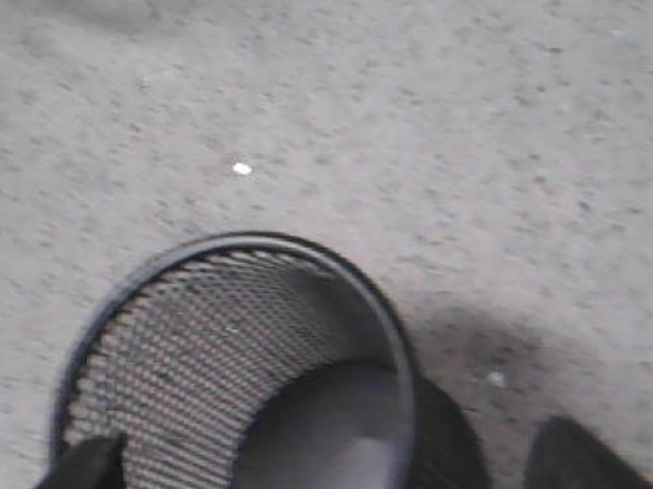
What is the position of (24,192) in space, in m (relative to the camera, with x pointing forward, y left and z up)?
(0.379, 0.122, 0.021)

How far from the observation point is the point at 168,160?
0.363 m

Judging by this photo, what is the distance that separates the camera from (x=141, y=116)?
37.6cm

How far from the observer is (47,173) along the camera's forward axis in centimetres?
38.0

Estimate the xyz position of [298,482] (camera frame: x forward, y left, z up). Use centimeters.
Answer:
(28.8, 0.9, -7.3)

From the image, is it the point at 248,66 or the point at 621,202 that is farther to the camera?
the point at 248,66

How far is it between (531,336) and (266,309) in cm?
8.7

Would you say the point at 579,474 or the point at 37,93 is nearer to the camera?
the point at 579,474

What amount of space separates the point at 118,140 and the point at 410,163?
12.2 cm

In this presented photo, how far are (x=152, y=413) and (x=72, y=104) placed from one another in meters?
0.181

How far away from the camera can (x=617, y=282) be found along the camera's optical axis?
288 millimetres

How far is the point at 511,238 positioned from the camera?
30.5 cm

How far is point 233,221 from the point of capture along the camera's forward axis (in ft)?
1.122

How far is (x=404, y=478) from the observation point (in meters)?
0.188

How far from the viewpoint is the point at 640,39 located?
1.051ft

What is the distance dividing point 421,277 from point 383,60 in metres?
0.090

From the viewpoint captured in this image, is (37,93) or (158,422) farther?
(37,93)

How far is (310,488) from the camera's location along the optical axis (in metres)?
0.286

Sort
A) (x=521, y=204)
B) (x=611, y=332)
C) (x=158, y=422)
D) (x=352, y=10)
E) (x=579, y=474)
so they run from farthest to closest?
(x=352, y=10)
(x=521, y=204)
(x=611, y=332)
(x=158, y=422)
(x=579, y=474)

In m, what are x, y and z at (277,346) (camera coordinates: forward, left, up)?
(0.281, 0.015, -0.030)

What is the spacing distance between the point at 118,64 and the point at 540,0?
0.567 feet

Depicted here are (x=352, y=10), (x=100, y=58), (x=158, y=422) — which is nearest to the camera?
(x=158, y=422)

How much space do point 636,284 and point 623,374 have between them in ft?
0.094
